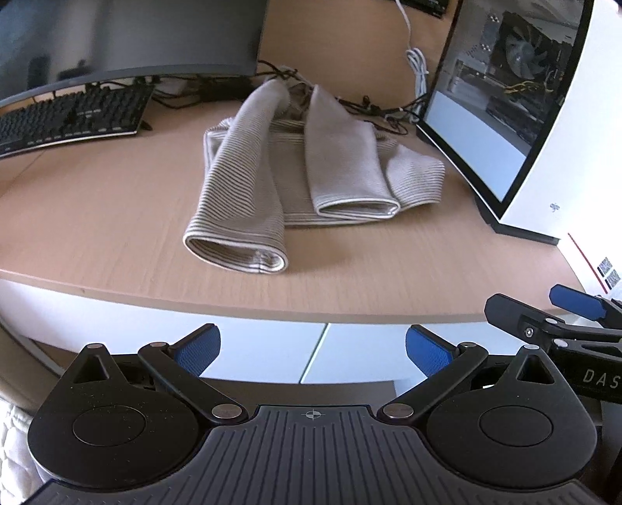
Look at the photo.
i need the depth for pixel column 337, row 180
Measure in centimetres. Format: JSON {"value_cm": 30.7}
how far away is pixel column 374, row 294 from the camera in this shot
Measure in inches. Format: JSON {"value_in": 9.5}
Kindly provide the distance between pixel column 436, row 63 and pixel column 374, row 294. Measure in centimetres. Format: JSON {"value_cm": 57.3}
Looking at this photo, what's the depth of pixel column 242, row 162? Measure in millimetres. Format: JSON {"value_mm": 245}
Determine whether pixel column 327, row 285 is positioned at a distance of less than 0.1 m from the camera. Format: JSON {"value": false}
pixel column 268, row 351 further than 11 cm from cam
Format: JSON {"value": true}
